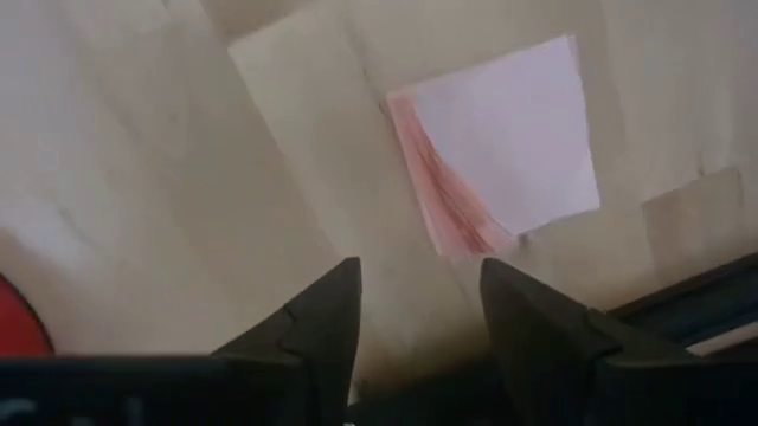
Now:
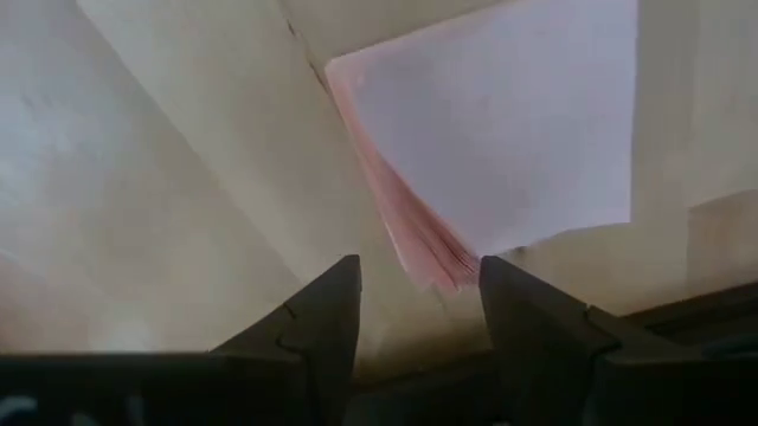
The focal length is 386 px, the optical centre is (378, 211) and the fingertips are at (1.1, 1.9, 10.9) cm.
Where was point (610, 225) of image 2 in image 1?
[586, 212]
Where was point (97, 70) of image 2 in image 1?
[232, 98]
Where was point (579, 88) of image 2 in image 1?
[551, 111]
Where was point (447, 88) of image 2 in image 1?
[467, 112]
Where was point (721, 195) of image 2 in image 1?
[663, 192]
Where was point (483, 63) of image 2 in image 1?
[490, 96]
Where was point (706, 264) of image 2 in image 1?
[667, 253]
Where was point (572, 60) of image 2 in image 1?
[544, 94]
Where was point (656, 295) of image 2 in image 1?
[634, 283]
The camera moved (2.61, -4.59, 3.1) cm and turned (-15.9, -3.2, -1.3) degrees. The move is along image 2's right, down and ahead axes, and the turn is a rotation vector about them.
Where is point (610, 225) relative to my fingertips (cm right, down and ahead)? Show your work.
In image 1: (586, 212)
Lens distortion: small
Without the rotation = (586, 212) rotated by (15.9, 3.2, 1.3) degrees = (625, 106)
Disparity in y = 106 - 225 = -119 px
Pixels from centre = 106 - 211 = -105 px
Depth = (focal length * move down - pixels from centre * move ahead) / disparity = (386 * (-4.59) - (-105) * 3.1) / (-119) = (-1771.74 - (-325.5)) / (-119) = -1446.24 / (-119) = 12.2 cm
Right of the camera = (x - centre x) * depth / focal length = (610 - 378) * 12.2 / 386 = 7.3 cm
Down from the camera = (y - centre y) * depth / focal length = (225 - 211) * 12.2 / 386 = 0.4 cm
Offset = (right, down, depth) - fingertips = (7.3, 0.4, 12.2) - (1.1, 1.9, 10.9) = (6.2, -1.5, 1.3) cm
Would closing now pinch that exact spot? no
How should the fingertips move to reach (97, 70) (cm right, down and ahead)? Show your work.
In image 1: (232, 98)
Lens distortion: small
Without the rotation = (232, 98) rotated by (15.9, 3.2, 1.3) degrees = (243, -32)
Disparity in x = 243 - 97 = 146 px
Pixels from centre = 243 - 378 = -135 px
Depth = (focal length * move right - pixels from centre * move ahead) / disparity = (386 * 2.61 - (-135) * 3.1) / 146 = (1007.46 - (-418.5)) / 146 = 1425.96 / 146 = 9.8 cm
Right of the camera = (x - centre x) * depth / focal length = (97 - 378) * 9.8 / 386 = -7.1 cm
Down from the camera = (y - centre y) * depth / focal length = (70 - 211) * 9.8 / 386 = -3.6 cm
Offset = (right, down, depth) - fingertips = (-7.1, -3.6, 9.8) - (1.1, 1.9, 10.9) = (-8.2, -5.5, -1.1) cm
Would closing now pinch that exact spot? no
